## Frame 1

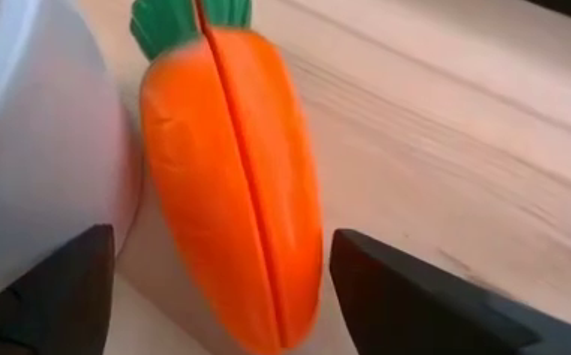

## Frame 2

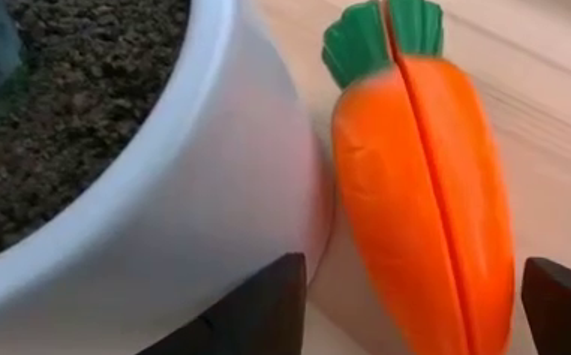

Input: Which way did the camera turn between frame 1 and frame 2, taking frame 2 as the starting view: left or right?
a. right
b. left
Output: a. right
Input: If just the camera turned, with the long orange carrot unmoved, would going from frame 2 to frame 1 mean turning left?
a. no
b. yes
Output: a. no
